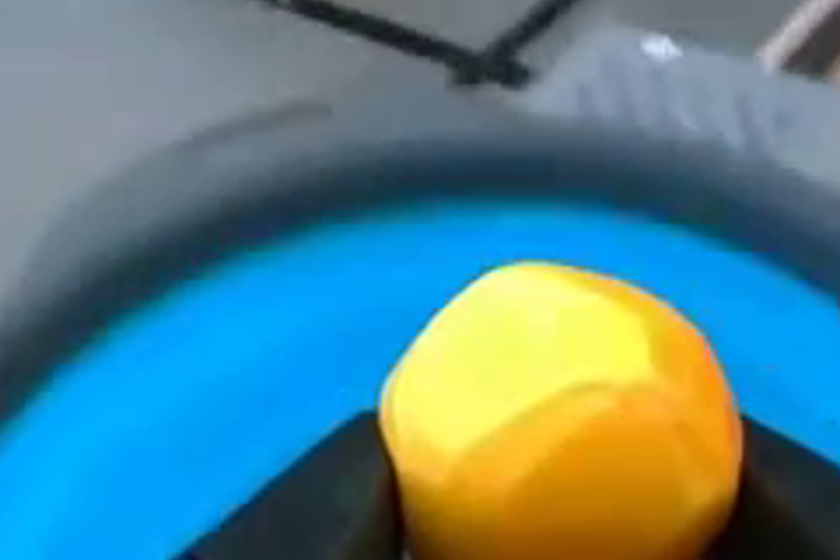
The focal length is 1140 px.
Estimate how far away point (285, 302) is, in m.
0.23
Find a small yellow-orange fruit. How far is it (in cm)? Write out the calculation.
Pixel: (558, 432)
Opposite edges: (395, 479), (732, 397)
Apparent size = √((732 - 395)² + (479 - 397)²) = 347 px
Physical size ≈ 2.8 cm
Distance from the camera = focal length × physical size / apparent size = 1140 × 2.8 / 347 = 9.2 cm
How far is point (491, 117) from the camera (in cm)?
22.3
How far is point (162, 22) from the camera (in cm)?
219.9
